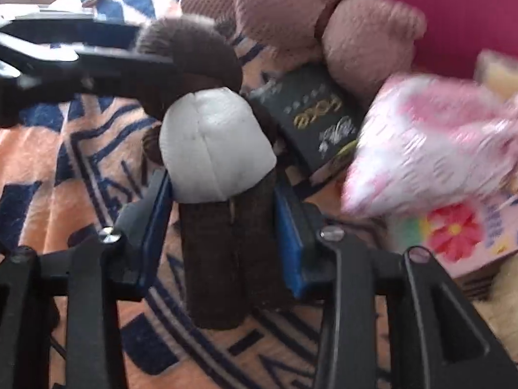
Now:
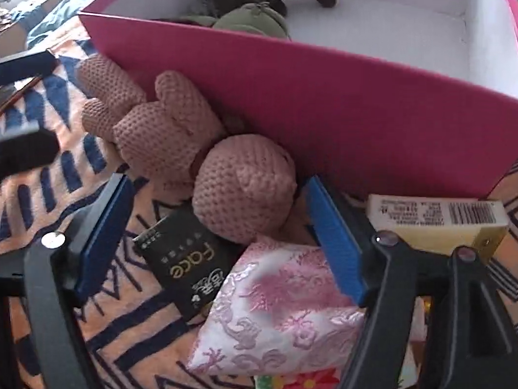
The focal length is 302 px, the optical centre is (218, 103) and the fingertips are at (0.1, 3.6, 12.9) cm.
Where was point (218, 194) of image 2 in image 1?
[361, 26]
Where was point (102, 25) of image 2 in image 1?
out of view
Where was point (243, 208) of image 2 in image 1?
[382, 42]
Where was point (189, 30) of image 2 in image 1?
out of view
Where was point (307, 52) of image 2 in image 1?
out of view
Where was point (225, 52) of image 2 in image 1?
out of view
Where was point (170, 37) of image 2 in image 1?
out of view
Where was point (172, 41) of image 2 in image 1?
out of view
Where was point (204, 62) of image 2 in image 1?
out of view
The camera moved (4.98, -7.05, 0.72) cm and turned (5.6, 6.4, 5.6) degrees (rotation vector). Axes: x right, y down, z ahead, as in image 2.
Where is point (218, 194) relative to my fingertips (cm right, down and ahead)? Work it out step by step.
Match in image 1: (361, 26)
Lens distortion: too large to triangulate
Depth by eye: about 13.3 cm
Right of the camera = (x - centre x) * depth / focal length = (218 - 218) * 13.3 / 302 = 0.0 cm
Down from the camera = (y - centre y) * depth / focal length = (194 - 103) * 13.3 / 302 = 4.0 cm
Offset = (right, down, depth) - fingertips = (0.0, 4.0, 13.3) - (0.1, 3.6, 12.9) = (-0.1, 0.4, 0.4) cm
Between the fingers? yes
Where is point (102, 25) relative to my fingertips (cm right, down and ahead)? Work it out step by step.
Match in image 1: out of view, so can't triangulate
Depth by eye: about 19.3 cm
Right of the camera: about -8.1 cm
Down from the camera: about -5.4 cm
Offset = (right, down, depth) - fingertips = (-8.1, -5.4, 19.3) - (0.1, 3.6, 12.9) = (-8.2, -9.0, 6.4) cm
Between the fingers? no
